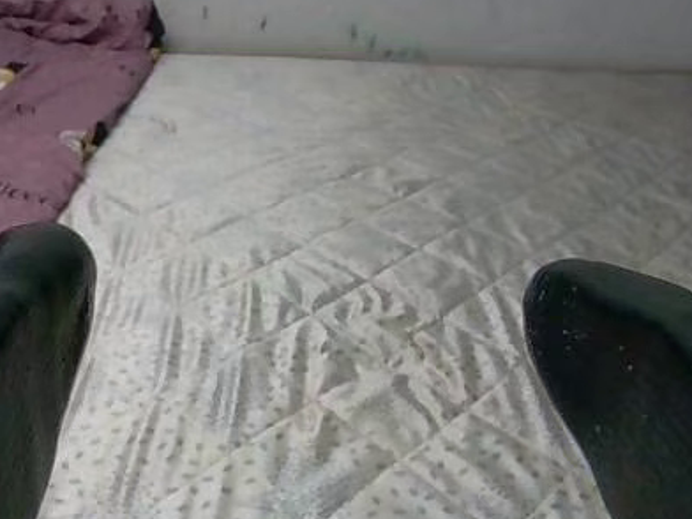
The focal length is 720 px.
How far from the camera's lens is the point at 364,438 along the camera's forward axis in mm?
608

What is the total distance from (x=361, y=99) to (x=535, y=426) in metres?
0.755

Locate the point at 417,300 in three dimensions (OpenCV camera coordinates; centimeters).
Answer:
(7.3, 4.4, 77.8)

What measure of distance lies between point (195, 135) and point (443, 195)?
1.274 feet

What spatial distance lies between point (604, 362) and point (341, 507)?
0.495 meters

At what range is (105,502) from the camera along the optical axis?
528 mm

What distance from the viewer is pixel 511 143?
1147 millimetres

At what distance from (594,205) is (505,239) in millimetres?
175

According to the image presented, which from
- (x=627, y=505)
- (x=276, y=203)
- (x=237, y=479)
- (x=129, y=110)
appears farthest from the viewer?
(x=129, y=110)

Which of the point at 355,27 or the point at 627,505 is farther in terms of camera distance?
the point at 355,27

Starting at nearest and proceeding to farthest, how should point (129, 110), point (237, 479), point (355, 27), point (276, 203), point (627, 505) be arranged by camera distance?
point (627, 505), point (237, 479), point (276, 203), point (129, 110), point (355, 27)

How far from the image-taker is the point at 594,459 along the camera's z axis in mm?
94

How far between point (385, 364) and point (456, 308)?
12.3cm

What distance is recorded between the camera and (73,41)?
1.272 metres

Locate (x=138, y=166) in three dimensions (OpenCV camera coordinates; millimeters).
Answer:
(-291, -129, 975)

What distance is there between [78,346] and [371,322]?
649 mm

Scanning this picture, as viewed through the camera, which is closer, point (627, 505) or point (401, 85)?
point (627, 505)

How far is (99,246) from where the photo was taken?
809 mm

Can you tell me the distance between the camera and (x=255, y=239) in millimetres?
849

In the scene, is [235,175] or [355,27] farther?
[355,27]

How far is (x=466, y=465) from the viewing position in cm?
59.6

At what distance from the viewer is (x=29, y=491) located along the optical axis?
8.1cm

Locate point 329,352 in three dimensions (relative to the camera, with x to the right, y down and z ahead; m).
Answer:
(-0.018, 0.089, 0.696)
